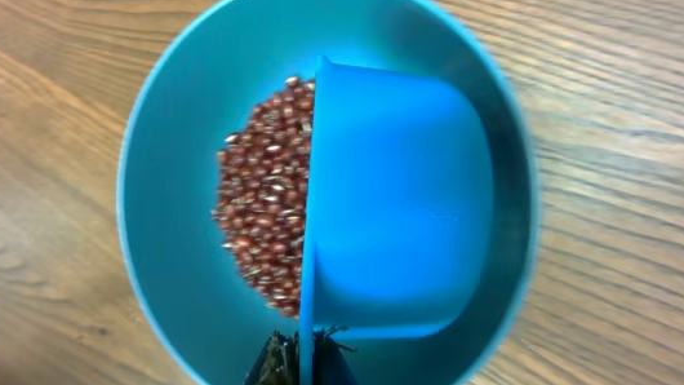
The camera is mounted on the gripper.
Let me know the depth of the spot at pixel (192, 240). 20.5 cm or so.
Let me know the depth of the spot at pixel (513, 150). 13.4 cm or so.
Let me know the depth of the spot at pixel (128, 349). 31.1 cm or so.
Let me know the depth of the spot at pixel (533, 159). 12.4 cm or so.
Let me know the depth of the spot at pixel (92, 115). 32.0 cm or so.
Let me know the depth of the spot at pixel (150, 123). 18.3 cm or so.
